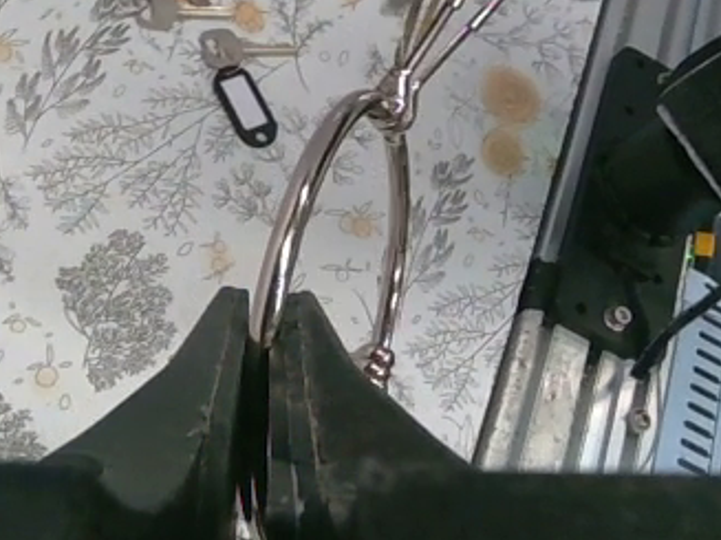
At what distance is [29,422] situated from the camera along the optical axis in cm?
35.6

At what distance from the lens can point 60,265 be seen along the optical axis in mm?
381

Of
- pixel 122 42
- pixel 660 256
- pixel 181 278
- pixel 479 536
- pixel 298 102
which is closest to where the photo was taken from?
pixel 479 536

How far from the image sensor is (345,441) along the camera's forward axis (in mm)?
84

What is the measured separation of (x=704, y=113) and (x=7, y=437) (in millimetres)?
341

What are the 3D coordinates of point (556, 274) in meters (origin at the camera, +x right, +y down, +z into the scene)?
(0.105, 0.002, 0.479)

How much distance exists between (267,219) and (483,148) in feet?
0.46

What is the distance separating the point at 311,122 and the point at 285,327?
347 millimetres

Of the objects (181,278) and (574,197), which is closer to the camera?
(181,278)

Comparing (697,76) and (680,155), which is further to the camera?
(680,155)

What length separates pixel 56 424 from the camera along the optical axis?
1.182ft

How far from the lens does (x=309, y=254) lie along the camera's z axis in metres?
0.43

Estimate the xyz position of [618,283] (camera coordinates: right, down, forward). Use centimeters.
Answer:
(14.0, 0.6, 48.5)

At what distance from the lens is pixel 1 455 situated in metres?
0.36

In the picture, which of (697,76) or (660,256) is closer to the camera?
(697,76)

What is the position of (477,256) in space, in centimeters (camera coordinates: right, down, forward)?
(6.1, -0.8, 46.8)

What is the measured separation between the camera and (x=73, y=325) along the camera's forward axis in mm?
376

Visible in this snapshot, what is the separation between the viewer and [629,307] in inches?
19.01

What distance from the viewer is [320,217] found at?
17.32 inches

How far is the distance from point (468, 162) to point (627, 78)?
5.15 inches

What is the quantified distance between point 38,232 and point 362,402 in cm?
32.5

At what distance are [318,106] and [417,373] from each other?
15.1 centimetres

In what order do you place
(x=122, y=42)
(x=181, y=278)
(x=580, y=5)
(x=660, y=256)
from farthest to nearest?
(x=580, y=5) > (x=660, y=256) > (x=122, y=42) > (x=181, y=278)
